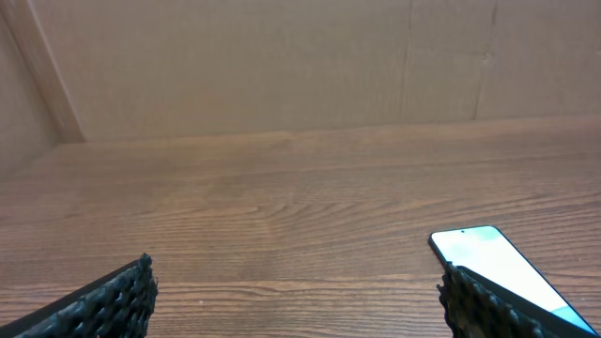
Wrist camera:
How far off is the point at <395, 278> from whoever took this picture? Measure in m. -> 0.294 metres
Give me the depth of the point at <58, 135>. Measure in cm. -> 64.8 centimetres
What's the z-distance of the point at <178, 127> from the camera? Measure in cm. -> 62.5 centimetres
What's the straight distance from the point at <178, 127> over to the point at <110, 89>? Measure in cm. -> 14.5 centimetres
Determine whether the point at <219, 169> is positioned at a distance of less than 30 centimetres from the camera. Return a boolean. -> False
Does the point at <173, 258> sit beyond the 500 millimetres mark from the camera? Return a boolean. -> False
